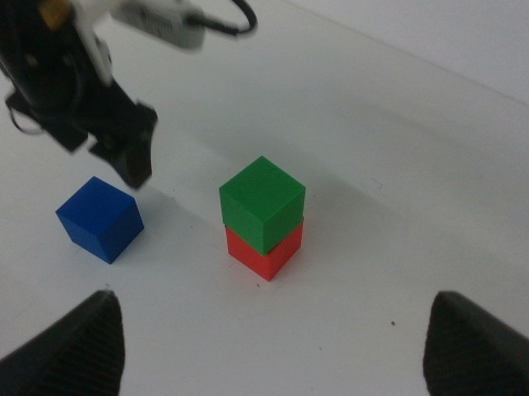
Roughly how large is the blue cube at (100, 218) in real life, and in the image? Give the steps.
Real span ≈ 6.8 cm
Edge pixels: (75, 193), (128, 245)
Span in the image = √((128 - 75)² + (245 - 193)²) = 74 px
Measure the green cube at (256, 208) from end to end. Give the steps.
Real span ≈ 6.7 cm
Edge pixels: (233, 231), (289, 176)
Span in the image = √((289 - 233)² + (231 - 176)²) = 78 px
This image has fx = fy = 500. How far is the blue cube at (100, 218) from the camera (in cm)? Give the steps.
Distance = focal length × real span / span in the image = 500 × 6.8 / 74 = 45.9 cm
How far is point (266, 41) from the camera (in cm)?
67.8
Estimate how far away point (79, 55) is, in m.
0.322
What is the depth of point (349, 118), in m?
0.588
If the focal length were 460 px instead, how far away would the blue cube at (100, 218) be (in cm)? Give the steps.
Distance = focal length × real span / span in the image = 460 × 6.8 / 74 = 42.3 cm
